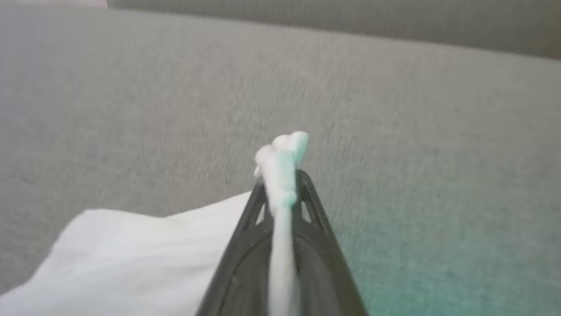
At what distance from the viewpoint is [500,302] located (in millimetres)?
101

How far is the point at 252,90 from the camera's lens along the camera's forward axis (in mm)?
173

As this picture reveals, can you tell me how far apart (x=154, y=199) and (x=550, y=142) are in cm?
16.8

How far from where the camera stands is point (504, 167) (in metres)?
0.130

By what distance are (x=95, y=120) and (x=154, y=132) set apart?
3.6cm

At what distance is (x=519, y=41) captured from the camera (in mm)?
304

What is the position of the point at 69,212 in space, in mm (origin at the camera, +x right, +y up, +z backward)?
(-88, -23, -136)

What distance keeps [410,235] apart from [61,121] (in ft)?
0.582

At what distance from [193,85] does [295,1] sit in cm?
20.1

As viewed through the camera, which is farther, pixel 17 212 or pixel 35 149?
pixel 35 149

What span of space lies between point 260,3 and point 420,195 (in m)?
0.286

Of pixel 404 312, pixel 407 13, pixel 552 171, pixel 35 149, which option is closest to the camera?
pixel 404 312

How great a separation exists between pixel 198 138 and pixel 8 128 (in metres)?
0.111

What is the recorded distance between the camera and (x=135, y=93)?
0.592ft

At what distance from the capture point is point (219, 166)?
5.60 inches

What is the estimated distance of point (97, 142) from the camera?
159 mm

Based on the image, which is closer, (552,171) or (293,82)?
(552,171)

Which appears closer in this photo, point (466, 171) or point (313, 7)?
point (466, 171)

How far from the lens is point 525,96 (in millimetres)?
154

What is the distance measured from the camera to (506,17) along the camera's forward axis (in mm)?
294

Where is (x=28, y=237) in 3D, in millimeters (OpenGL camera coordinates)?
(-102, -32, -131)

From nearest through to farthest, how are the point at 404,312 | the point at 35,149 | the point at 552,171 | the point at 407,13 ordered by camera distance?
the point at 404,312, the point at 552,171, the point at 35,149, the point at 407,13

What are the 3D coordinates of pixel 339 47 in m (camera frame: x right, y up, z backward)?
(0.034, 0.064, -0.190)
